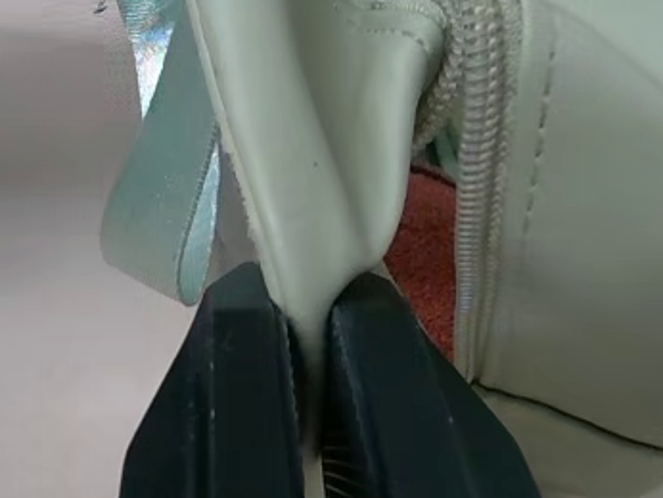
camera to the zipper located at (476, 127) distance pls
3.5 inches

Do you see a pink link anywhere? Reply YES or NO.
NO

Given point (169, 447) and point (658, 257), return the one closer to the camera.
Point (169, 447)

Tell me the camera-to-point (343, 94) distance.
3.6 inches

